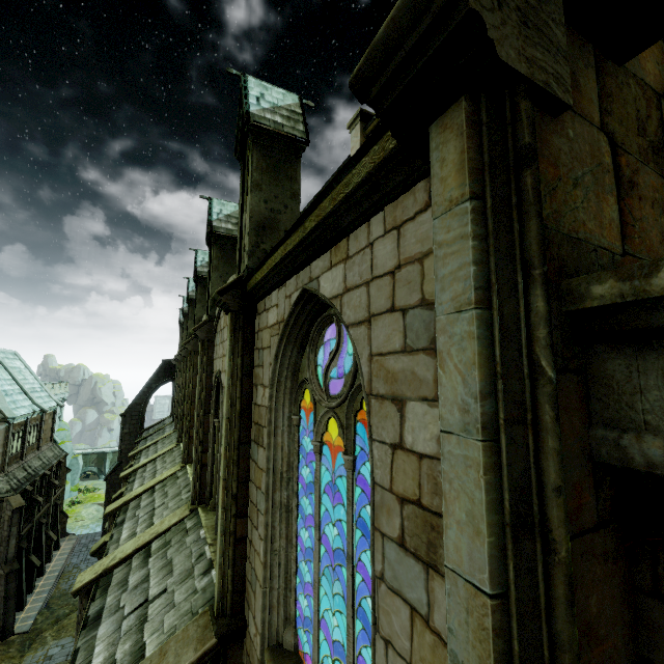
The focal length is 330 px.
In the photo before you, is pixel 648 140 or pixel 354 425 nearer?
pixel 648 140

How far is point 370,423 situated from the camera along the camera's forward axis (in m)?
2.94

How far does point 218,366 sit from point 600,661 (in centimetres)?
1095

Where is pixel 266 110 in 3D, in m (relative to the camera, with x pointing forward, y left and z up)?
(7.35, 1.46, 4.90)

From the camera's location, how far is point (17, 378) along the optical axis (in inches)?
1240

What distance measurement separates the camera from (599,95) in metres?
1.95

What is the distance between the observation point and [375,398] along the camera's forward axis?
2906 millimetres

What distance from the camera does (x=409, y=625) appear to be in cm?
236

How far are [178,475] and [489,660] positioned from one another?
17133mm

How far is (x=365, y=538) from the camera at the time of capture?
28.3 meters

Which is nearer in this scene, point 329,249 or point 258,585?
point 329,249

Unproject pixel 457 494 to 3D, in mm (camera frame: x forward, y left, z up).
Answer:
(1441, -543, -705)

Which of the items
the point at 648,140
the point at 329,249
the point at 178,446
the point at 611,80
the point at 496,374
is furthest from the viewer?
the point at 178,446

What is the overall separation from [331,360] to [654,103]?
12.5ft

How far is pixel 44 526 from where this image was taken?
30.6 m

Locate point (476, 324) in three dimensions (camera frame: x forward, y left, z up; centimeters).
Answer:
(141, -61, 3)

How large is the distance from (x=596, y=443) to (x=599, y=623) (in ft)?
2.37

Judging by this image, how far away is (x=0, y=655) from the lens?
70.5 ft

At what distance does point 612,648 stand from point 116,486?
43.2m

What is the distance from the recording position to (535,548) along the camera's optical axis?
1273 millimetres

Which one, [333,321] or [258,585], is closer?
[333,321]

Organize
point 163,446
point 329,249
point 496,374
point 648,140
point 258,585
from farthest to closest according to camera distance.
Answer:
point 163,446
point 258,585
point 329,249
point 648,140
point 496,374

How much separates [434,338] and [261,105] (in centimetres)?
751
